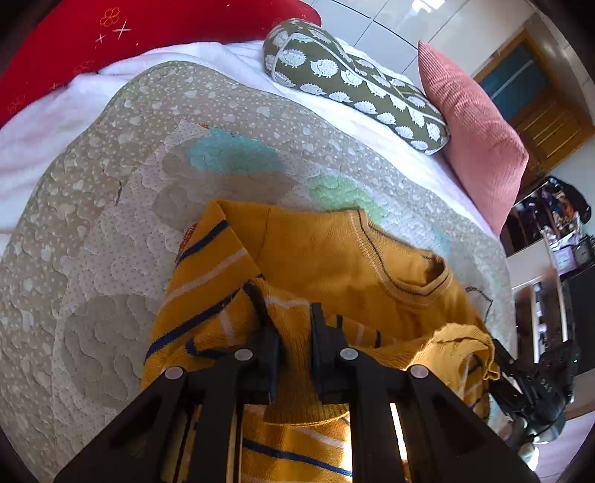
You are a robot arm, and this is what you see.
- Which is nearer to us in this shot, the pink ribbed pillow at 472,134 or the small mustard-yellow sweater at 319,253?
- The small mustard-yellow sweater
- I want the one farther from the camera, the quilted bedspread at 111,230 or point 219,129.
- Point 219,129
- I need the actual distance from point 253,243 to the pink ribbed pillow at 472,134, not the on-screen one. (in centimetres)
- 42.0 centimetres
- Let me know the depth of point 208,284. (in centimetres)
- 12.5 centimetres
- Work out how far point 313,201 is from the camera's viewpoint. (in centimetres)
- 21.9 centimetres
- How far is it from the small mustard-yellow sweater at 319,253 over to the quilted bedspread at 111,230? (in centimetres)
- 16.6 centimetres
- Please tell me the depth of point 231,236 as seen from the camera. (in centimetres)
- 14.2 centimetres
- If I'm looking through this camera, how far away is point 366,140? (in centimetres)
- 30.9 centimetres
